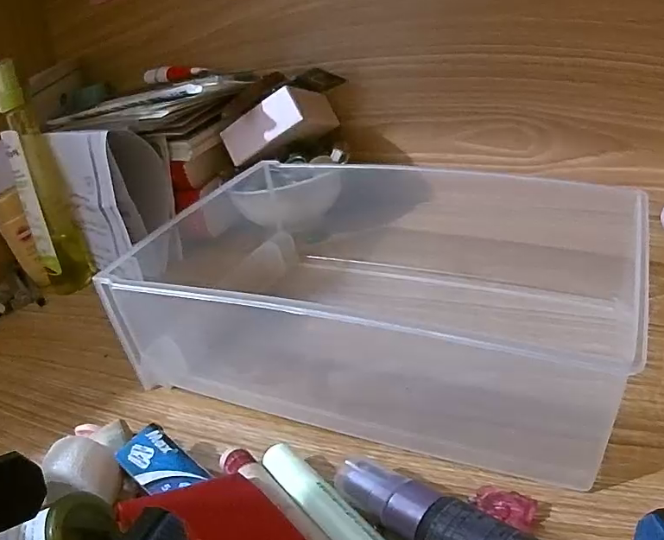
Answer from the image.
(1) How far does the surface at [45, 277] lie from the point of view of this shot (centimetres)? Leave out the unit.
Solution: 45.7
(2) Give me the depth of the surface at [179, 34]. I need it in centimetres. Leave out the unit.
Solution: 48.0
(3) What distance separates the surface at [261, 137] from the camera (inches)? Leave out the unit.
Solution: 16.3
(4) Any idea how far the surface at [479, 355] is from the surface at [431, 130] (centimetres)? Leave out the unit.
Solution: 30.3
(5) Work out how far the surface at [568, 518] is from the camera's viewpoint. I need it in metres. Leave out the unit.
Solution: 0.177
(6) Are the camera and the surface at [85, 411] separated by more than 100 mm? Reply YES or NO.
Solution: YES.
